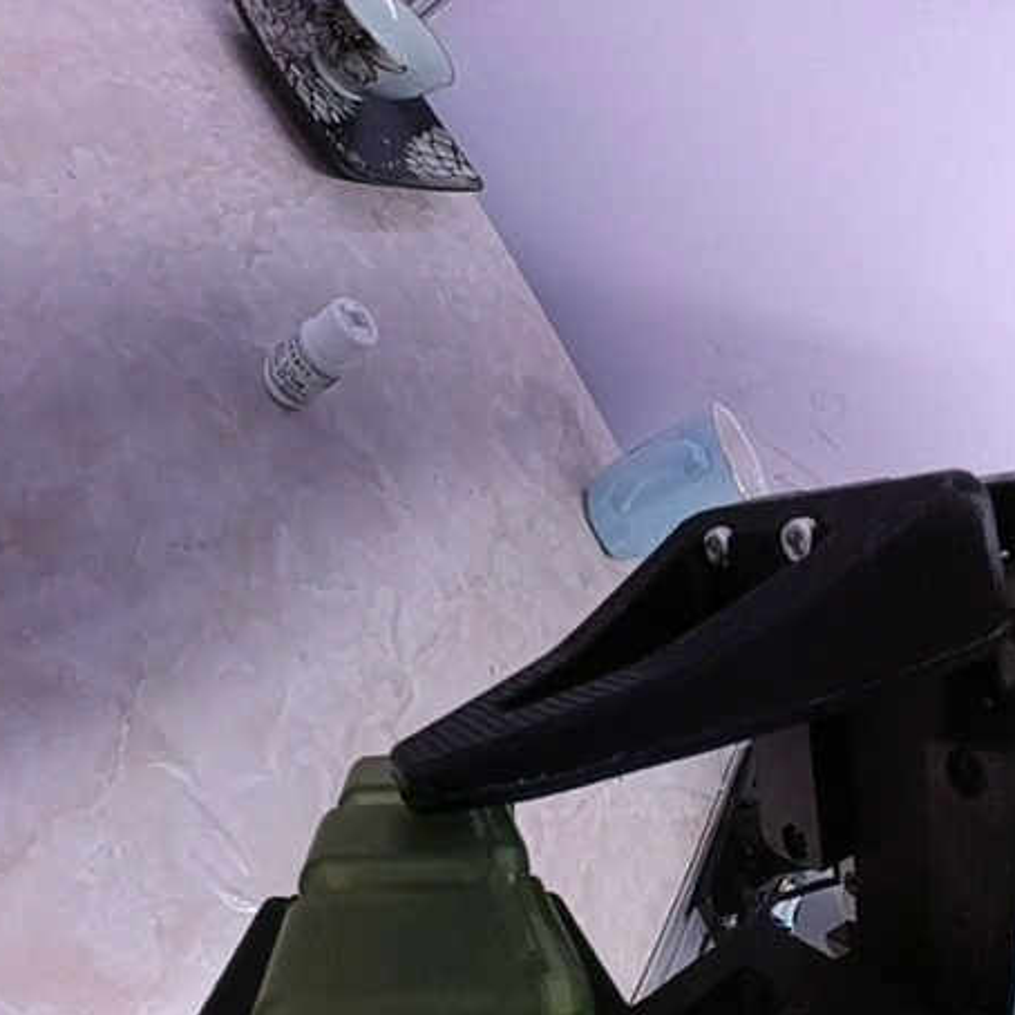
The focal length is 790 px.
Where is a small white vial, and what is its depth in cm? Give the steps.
Location: (331, 340)
Edges: (270, 395), (365, 311)
Size in the image = sqrt((365 - 270)^2 + (395 - 311)^2) = 127 px
Real size ≈ 5.7 cm
Depth = focal length * real size / size in the image = 790 * 5.7 / 127 = 35.5 cm
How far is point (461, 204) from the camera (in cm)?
60.1
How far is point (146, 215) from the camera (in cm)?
33.1
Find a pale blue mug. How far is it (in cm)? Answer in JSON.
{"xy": [698, 468], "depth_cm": 46.1}
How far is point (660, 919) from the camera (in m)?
0.41
